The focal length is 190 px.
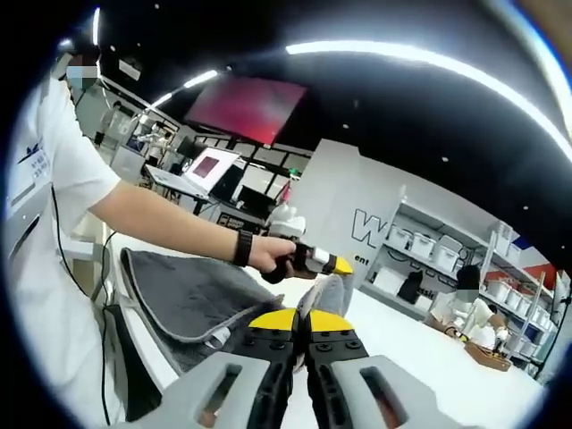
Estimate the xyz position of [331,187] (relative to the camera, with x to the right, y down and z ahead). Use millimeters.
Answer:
(579, -600, 3097)

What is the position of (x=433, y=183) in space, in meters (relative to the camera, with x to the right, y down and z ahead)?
(2.296, -0.664, 2.527)

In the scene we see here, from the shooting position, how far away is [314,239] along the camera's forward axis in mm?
3018

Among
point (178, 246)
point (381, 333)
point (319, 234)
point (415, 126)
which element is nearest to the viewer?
point (178, 246)

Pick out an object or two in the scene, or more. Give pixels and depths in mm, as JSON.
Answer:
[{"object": "white table", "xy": [402, 357], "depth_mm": 373}, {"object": "red screen", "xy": [246, 107], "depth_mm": 724}, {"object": "dark grey towel", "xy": [183, 295], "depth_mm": 254}]

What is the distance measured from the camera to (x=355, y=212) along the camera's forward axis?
296.0 cm

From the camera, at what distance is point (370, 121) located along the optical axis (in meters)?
2.351

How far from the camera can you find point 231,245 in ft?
0.978

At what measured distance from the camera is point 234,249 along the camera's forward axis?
0.985 ft

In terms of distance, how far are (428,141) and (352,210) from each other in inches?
64.87

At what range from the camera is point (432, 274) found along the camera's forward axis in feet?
7.484

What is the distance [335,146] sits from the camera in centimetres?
321.8

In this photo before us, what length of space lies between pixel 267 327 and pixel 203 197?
2.408 ft

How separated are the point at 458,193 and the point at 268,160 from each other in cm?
414.4

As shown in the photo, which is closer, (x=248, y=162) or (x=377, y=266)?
(x=377, y=266)

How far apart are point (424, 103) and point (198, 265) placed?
2.451m

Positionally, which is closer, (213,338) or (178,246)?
(213,338)

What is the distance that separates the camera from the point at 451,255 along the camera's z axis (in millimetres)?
1696
